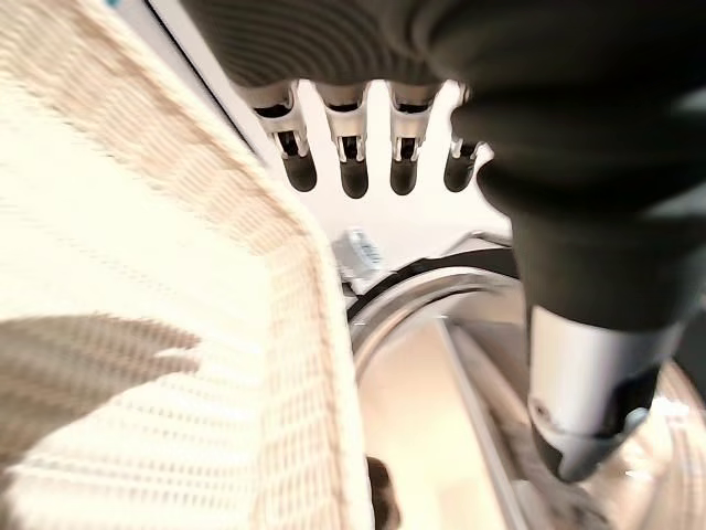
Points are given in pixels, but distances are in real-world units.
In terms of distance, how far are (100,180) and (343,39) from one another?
0.730 ft

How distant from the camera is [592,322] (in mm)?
61

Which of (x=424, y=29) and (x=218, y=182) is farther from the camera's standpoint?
(x=218, y=182)

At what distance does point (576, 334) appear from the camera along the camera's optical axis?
64 mm

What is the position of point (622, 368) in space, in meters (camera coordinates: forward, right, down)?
(0.064, 0.048, 0.015)

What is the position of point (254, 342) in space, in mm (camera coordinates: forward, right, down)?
(270, -83, 45)

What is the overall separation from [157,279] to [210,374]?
0.228ft

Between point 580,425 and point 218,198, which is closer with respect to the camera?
point 580,425

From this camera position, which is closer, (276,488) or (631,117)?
(631,117)

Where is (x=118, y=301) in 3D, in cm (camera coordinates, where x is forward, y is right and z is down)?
(19.1, -13.4, 0.9)

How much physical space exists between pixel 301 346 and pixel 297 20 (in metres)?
0.232

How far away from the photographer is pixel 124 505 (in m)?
0.150

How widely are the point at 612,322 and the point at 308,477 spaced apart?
20.2cm

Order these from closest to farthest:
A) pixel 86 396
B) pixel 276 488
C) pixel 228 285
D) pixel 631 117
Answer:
pixel 631 117 < pixel 86 396 < pixel 276 488 < pixel 228 285

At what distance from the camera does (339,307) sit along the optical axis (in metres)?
0.306

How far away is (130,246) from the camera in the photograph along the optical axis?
0.215m

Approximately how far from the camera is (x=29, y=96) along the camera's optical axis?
0.198 m

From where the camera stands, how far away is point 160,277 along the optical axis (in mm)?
223

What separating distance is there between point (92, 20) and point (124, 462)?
245 mm

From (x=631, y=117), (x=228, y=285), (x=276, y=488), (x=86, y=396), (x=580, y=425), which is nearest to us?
(x=631, y=117)

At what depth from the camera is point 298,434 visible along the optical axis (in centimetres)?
22.8

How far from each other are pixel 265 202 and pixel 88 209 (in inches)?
5.16

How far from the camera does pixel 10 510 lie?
11.8 centimetres
